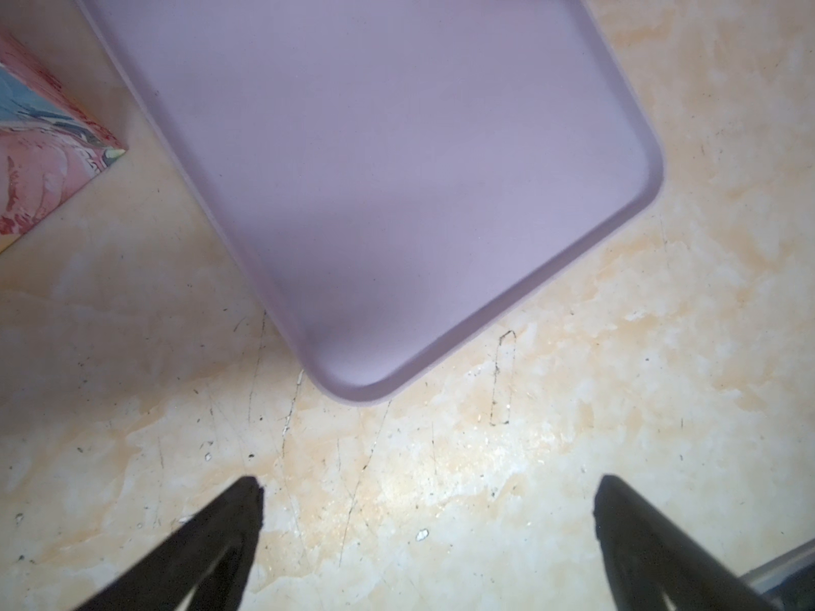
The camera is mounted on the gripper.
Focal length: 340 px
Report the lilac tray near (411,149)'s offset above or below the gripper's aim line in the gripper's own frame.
up: 0.071 m
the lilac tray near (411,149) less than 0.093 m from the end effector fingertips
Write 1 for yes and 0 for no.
0
